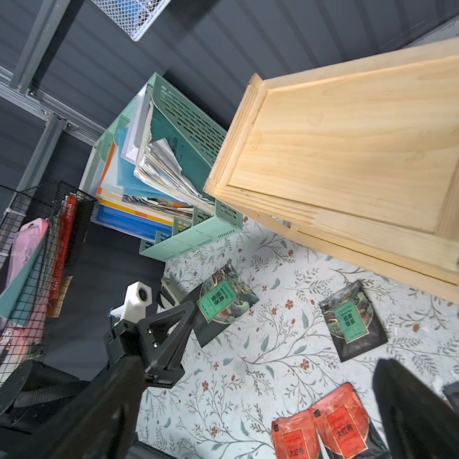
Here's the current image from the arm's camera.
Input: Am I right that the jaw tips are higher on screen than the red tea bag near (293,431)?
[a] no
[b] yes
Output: [b] yes
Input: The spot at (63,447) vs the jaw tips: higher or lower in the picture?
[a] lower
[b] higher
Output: [a] lower
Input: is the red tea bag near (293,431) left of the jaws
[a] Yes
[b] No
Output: [b] No
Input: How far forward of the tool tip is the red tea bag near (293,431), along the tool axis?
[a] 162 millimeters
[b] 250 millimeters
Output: [a] 162 millimeters
